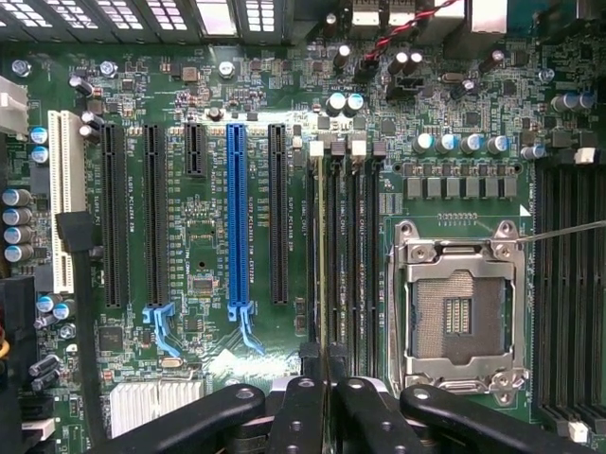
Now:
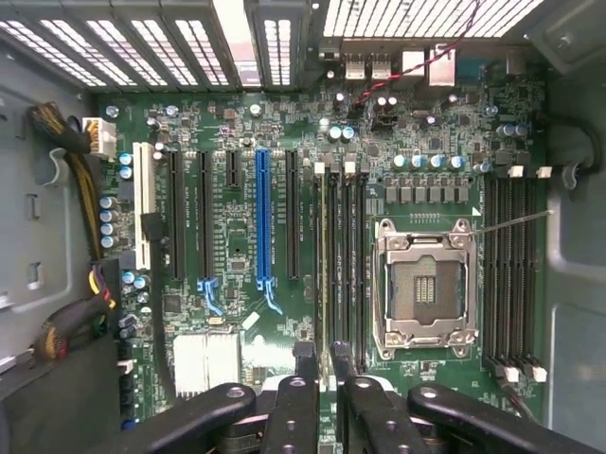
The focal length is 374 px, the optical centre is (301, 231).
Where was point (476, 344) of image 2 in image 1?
[525, 388]
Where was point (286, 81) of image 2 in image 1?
[269, 27]
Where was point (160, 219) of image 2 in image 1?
[90, 222]
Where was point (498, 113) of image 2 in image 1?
[554, 78]
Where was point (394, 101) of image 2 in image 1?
[418, 58]
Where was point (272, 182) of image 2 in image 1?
[249, 169]
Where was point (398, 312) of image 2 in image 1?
[422, 347]
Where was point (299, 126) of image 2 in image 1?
[288, 92]
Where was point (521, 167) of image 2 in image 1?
[591, 150]
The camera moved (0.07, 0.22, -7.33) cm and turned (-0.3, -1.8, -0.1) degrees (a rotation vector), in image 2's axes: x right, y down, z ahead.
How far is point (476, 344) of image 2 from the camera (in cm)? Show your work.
Same point in image 1: (525, 388)
Lens distortion: small
Corrected for the turn = (525, 388) rotated by (0.3, 1.8, 0.1) degrees = (540, 389)
Parallax in x = 540 - 476 = 64 px
Pixels from centre = 540 - 301 = 239 px
Depth = (focal length · move right - pixels from centre · move ahead) / parallax = (374 · 0.07 - 239 · (-7.33)) / 64 = (26.18 - (-1751.87)) / 64 = 1778.05 / 64 = 27.8 cm
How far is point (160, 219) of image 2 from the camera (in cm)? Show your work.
Same point in image 1: (90, 222)
Lens distortion: small
Corrected for the turn = (90, 222) rotated by (0.3, 1.8, 0.1) degrees = (105, 220)
Parallax in x = 105 - 160 = -55 px
Pixels from centre = 105 - 301 = -196 px
Depth = (focal length · move right - pixels from centre · move ahead) / parallax = (374 · 0.07 - (-196) · (-7.33)) / (-55) = (26.18 - 1436.68) / (-55) = -1410.5 / (-55) = 25.6 cm
